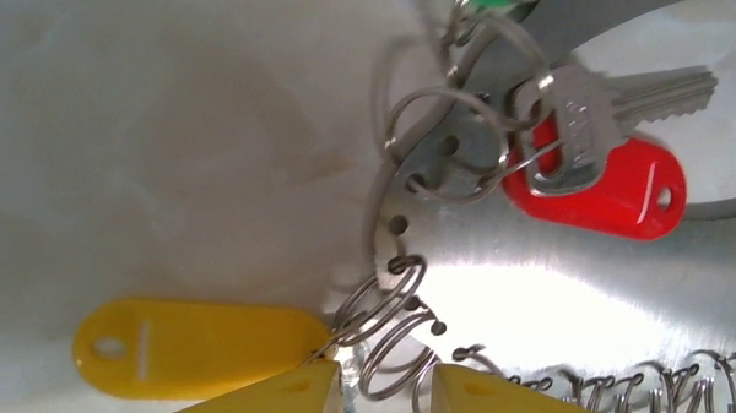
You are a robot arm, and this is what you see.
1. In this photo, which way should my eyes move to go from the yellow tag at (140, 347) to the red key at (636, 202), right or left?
right
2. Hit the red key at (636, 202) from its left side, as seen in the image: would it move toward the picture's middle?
no
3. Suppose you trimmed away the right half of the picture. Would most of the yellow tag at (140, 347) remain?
yes
